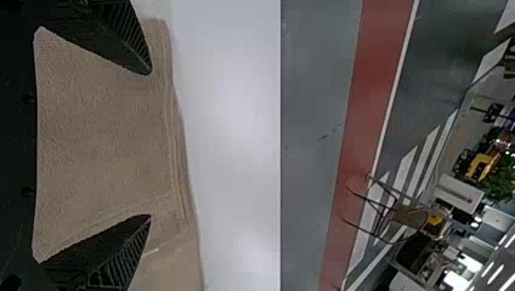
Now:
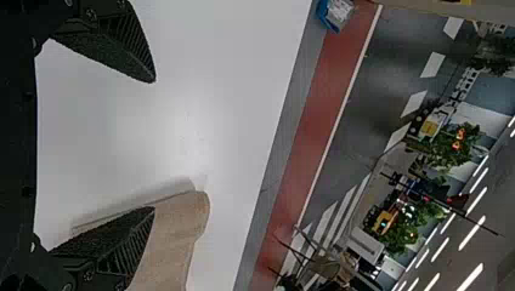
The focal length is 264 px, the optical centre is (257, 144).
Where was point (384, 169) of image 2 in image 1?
[476, 102]
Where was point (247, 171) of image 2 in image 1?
[245, 17]
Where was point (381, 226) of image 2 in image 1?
[478, 170]
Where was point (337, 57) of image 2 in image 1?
out of view
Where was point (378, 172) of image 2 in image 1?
[467, 108]
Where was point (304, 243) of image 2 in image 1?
[383, 193]
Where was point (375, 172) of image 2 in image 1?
[464, 108]
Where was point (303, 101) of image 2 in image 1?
[355, 24]
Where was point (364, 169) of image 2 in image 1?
[448, 106]
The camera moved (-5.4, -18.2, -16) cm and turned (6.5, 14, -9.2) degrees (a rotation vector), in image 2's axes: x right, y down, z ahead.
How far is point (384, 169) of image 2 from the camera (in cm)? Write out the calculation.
Same point in image 1: (476, 102)
Lens distortion: small
With the camera's turn undone = (476, 102) rotated by (-6.5, -14, 9.2) degrees = (384, 162)
Parallax in y = 162 - 169 = -7 px, too small to triangulate
Estimated depth ≈ 654.6 cm
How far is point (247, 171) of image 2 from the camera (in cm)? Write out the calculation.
Same point in image 1: (245, 17)
Lens distortion: small
With the camera's turn undone = (245, 17) rotated by (-6.5, -14, 9.2) degrees = (199, 43)
Parallax in y = 43 - 171 = -128 px
Pixels from centre = 43 - 144 = -101 px
Depth = (focal length · move down - pixels from centre · move ahead) / parallax = (264 · (-18.2) - (-101) · (-16)) / (-128) = (-4804.8 - 1616) / (-128) = -6420.8 / (-128) = 50.2 cm
